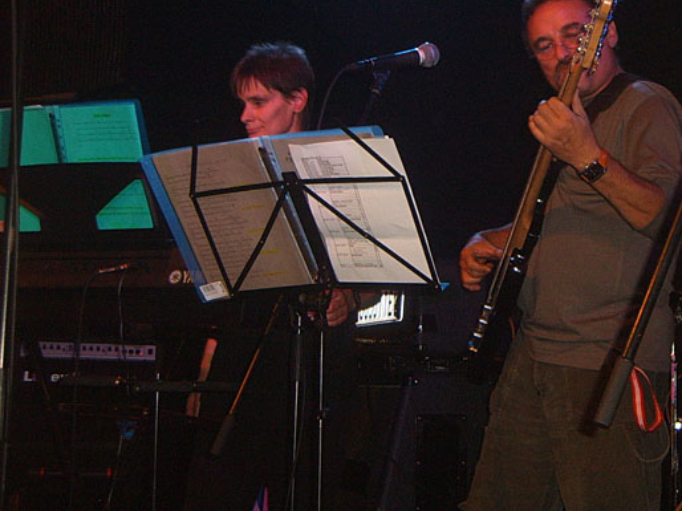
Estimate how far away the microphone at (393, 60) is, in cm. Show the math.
Edge pixels: (350, 64), (439, 60)
Actual size across the line of sight ≈ 18.0 cm
Size in pixels = √((439 − 350)² + (64 − 60)²) = 89 px
Focal length ≈ 1550 px
Distance = focal length × actual size ÷ size in pixels = 1550 × 18.0 ÷ 89 = 313.5 cm
